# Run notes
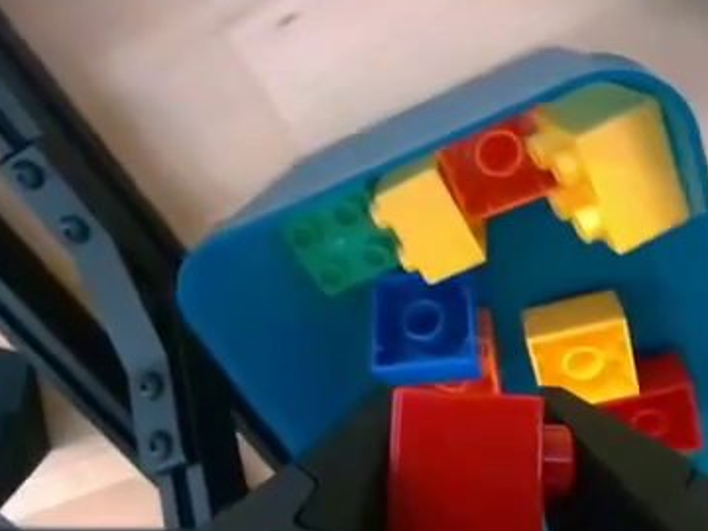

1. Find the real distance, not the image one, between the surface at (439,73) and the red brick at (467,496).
about 5.7 inches
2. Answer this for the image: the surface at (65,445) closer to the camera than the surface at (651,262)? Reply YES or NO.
NO
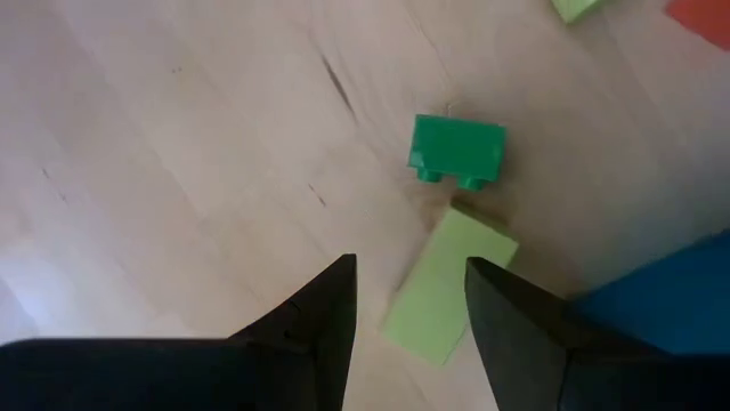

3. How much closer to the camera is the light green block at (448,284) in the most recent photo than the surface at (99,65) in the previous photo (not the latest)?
2.2 inches
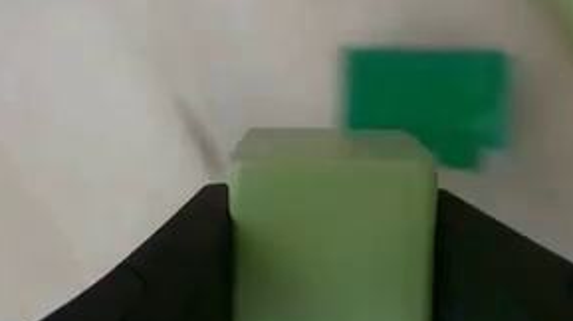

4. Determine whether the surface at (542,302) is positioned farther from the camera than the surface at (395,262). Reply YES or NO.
NO
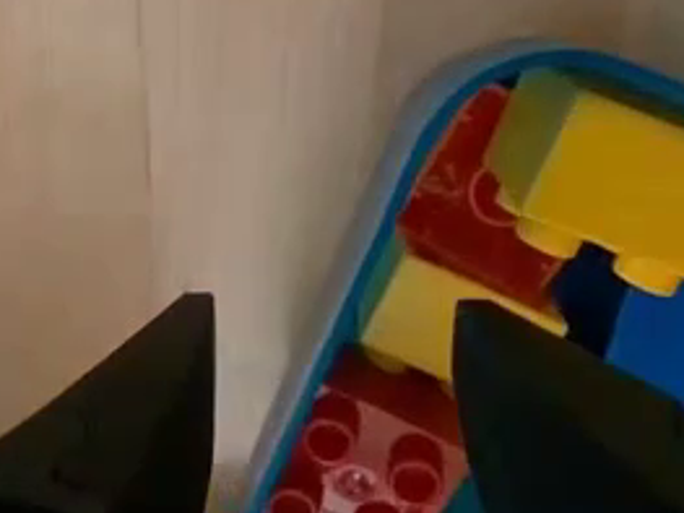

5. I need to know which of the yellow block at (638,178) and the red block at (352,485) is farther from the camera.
the red block
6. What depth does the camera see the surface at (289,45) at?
about 6.6 inches
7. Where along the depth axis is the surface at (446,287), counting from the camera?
about 5.8 inches
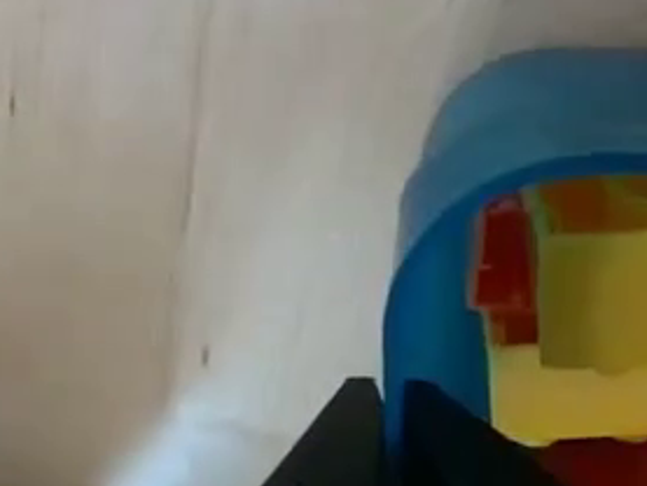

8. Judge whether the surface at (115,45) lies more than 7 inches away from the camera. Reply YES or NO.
NO
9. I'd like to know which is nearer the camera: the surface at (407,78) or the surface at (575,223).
the surface at (575,223)
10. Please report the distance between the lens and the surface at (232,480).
about 7.3 inches
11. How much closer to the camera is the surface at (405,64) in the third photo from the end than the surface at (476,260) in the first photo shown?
2.2 inches
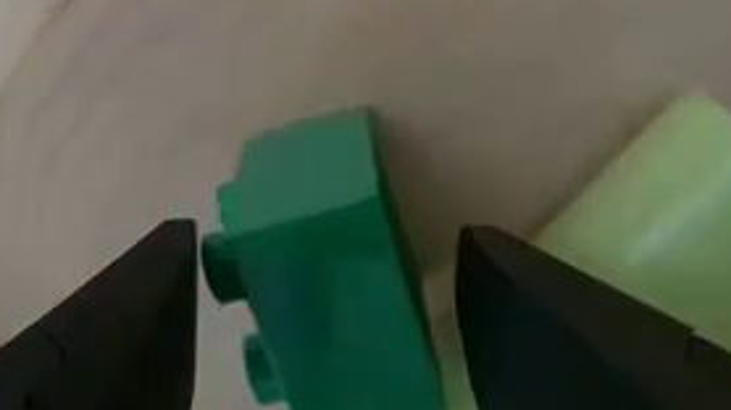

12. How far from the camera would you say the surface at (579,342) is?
about 3.1 inches
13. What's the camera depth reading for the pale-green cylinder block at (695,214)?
about 4.6 inches
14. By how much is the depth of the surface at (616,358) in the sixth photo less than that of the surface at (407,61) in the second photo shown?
3.3 inches
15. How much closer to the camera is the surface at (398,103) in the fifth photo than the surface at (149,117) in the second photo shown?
2.0 inches
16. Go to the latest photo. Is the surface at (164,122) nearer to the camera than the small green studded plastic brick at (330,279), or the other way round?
the small green studded plastic brick at (330,279)
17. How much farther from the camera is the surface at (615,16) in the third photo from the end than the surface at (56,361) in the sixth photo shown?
3.9 inches
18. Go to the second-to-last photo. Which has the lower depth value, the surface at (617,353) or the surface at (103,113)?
the surface at (617,353)
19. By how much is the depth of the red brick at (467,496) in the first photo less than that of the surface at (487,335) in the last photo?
0.9 inches
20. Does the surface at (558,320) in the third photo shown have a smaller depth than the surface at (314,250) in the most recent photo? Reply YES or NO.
YES
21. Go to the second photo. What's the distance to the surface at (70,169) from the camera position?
about 8.0 inches
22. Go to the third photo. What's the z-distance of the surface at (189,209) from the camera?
about 3.8 inches
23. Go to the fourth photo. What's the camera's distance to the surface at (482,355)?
about 3.8 inches
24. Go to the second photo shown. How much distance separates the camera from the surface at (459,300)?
about 5.9 inches
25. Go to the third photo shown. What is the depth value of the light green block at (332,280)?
about 3.6 inches
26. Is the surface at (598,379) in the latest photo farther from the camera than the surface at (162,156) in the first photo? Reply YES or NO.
NO
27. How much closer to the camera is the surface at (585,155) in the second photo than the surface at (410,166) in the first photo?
1.0 inches
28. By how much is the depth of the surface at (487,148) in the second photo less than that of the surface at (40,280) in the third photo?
1.6 inches
